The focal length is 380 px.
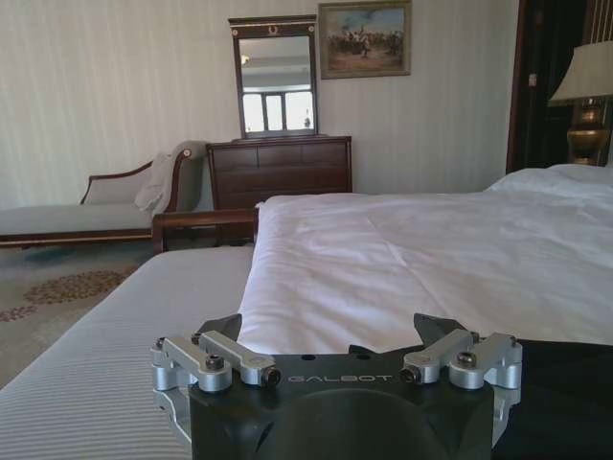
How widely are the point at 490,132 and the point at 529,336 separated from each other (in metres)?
3.562

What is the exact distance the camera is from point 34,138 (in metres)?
3.386

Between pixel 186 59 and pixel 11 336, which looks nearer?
pixel 11 336

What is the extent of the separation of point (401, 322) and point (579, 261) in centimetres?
44.9

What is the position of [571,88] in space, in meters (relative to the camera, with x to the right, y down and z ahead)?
(1.546, -0.866, 2.210)

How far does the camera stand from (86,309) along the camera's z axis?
2136mm

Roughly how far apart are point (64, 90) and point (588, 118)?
4.033 m

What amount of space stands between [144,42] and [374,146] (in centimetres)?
222.8

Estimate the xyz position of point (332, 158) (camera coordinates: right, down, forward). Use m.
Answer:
(0.193, -0.622, 3.062)

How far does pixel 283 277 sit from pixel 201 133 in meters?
3.050

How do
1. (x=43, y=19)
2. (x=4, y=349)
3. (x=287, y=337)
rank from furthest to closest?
(x=43, y=19) > (x=4, y=349) > (x=287, y=337)

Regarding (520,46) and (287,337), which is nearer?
(287,337)

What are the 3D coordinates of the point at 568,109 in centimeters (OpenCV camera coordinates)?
(224.0, -108.6, 323.6)

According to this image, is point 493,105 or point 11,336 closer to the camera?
point 11,336

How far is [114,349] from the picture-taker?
32.47 inches

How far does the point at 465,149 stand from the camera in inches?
140.70

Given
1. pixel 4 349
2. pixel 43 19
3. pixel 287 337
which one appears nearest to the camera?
pixel 287 337

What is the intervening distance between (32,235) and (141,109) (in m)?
1.381

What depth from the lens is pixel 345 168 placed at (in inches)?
121.48

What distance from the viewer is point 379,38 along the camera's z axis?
3.301m

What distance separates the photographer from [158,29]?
3221mm

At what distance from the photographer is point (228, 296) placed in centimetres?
108.0

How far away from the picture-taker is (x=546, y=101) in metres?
3.284
